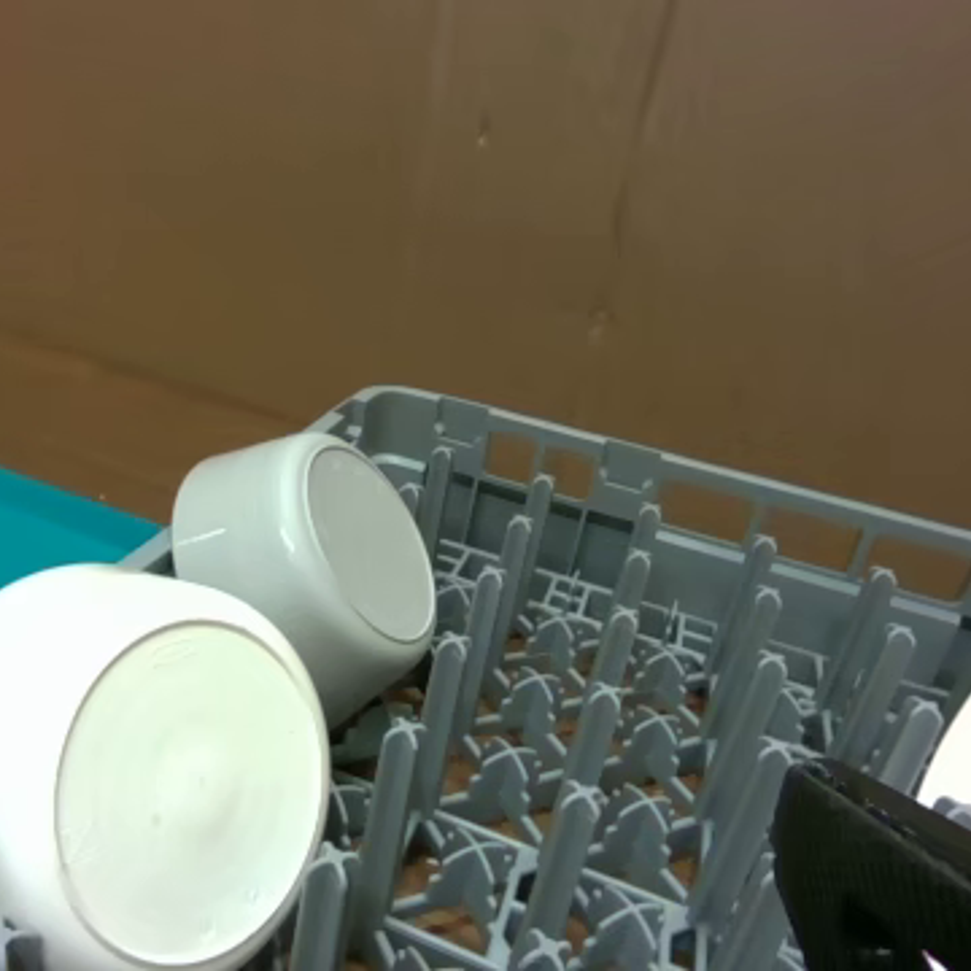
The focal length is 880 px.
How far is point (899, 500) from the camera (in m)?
0.543
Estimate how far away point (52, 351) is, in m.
0.794
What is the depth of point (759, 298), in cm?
54.2
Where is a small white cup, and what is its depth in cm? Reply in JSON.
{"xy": [298, 535], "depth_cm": 29.8}
